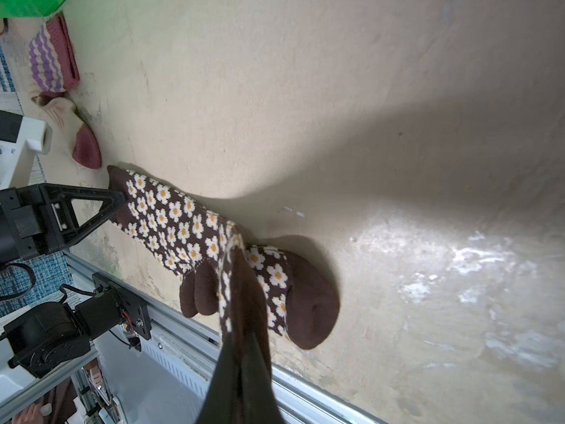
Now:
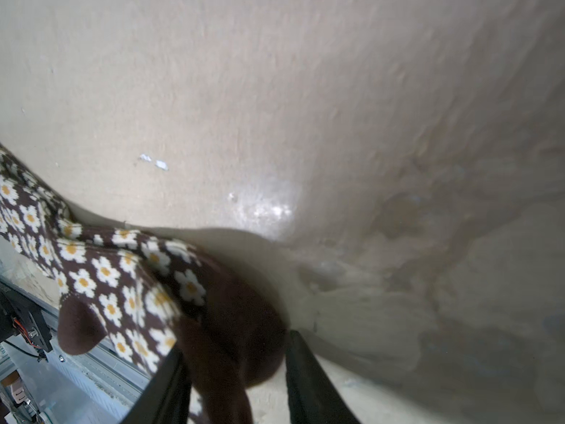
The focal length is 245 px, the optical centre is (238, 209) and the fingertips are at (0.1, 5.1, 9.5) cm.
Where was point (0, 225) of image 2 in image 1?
[143, 232]
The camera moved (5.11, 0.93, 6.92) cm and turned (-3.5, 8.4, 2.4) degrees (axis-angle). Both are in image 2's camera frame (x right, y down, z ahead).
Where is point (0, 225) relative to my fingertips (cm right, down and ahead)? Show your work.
Same point in image 1: (143, 232)
Lens distortion: small
Corrected for the turn = (143, 232) rotated by (3.5, -8.4, -2.4) degrees = (100, 223)
Shift in x = 100 - 0 = 100 px
Pixels from centre = 100 - 238 = -138 px
Depth = (focal length × move right - pixels from centre × move ahead) / shift = (245 × 5.11 - (-138) × 6.92) / 100 = (1251.95 - (-954.96)) / 100 = 2206.91 / 100 = 22.1 cm
Right of the camera ≈ -21.6 cm
Down from the camera ≈ 1.3 cm
Offset = (right, down, depth) - fingertips = (-21.6, 1.3, 22.1) - (0.1, 5.1, 9.5) = (-21.7, -3.8, 12.6) cm
Between the fingers? no
